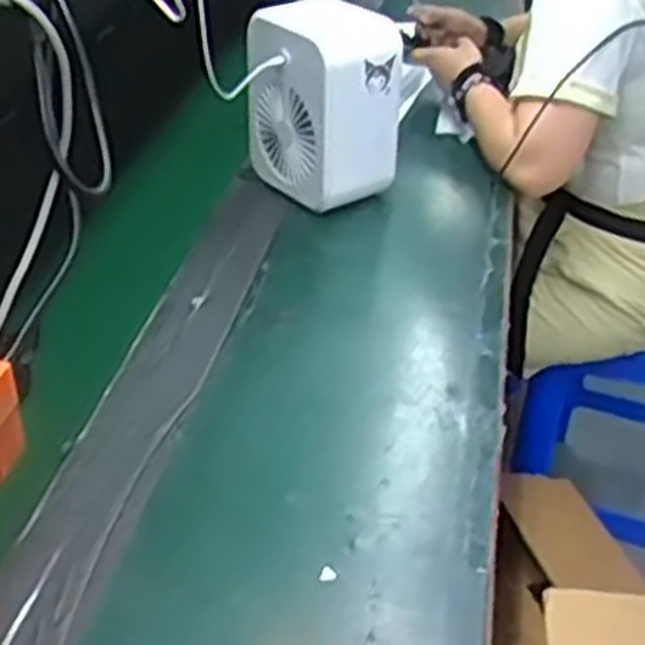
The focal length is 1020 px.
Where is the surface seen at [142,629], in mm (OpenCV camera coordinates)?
(-116, 199, 653)

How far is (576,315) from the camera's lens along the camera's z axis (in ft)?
5.012

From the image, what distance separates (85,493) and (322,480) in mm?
184

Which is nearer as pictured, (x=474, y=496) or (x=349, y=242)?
(x=474, y=496)

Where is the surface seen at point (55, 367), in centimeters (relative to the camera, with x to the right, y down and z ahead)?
(-43.9, 7.3, 164.7)

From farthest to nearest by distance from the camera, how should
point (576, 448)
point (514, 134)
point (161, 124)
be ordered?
point (576, 448)
point (161, 124)
point (514, 134)

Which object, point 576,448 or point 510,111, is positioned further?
point 576,448

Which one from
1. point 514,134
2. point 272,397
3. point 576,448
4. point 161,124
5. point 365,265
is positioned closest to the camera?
point 272,397

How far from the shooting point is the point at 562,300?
1522mm

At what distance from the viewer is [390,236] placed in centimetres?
121.6

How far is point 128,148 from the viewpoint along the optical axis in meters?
1.487

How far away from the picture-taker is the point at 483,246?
117.3cm

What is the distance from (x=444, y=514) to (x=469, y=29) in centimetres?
109.1

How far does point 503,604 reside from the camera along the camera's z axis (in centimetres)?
132.0

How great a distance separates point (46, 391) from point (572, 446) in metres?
1.053

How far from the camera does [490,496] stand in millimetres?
800

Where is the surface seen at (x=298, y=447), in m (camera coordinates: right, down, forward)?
(-0.020, 0.101, 0.825)

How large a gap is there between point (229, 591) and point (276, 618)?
0.039m

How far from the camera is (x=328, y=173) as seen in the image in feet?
4.014

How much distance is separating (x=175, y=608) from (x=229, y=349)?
0.348 metres

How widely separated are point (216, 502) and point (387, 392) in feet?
0.668

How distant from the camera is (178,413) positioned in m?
0.848
